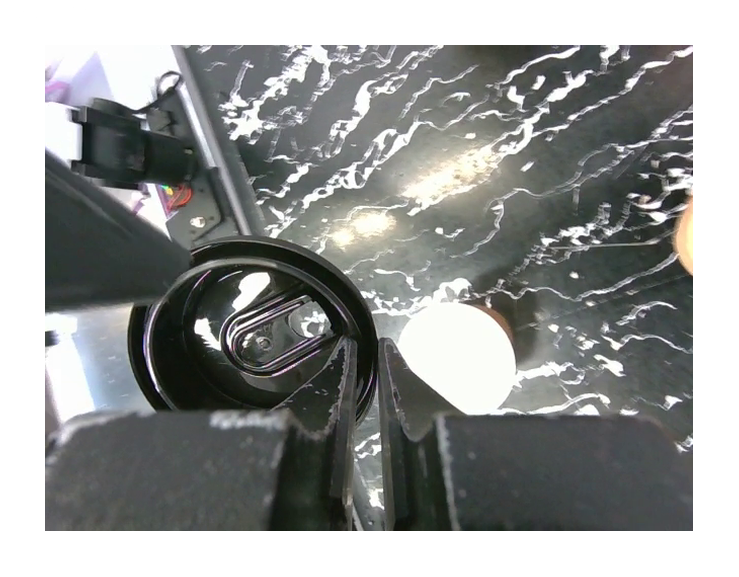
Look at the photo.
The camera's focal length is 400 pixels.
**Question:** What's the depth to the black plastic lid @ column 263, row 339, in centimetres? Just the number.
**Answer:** 15.9

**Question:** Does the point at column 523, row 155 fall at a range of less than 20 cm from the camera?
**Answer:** No.

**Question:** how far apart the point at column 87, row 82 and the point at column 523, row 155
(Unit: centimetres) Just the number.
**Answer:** 67.3

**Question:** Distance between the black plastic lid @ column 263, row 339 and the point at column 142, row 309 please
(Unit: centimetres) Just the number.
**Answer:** 4.4

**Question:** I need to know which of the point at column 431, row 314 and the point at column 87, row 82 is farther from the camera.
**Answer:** point at column 87, row 82

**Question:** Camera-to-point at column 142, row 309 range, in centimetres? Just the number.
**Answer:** 13.7

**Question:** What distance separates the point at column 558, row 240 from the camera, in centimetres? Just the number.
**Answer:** 33.9

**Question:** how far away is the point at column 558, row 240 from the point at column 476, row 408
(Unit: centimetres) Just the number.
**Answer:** 16.2

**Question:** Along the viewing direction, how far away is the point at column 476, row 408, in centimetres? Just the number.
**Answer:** 29.3

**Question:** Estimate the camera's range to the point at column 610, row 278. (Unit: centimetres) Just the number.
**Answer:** 32.5

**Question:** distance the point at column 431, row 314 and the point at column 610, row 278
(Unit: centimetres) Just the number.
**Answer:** 15.7

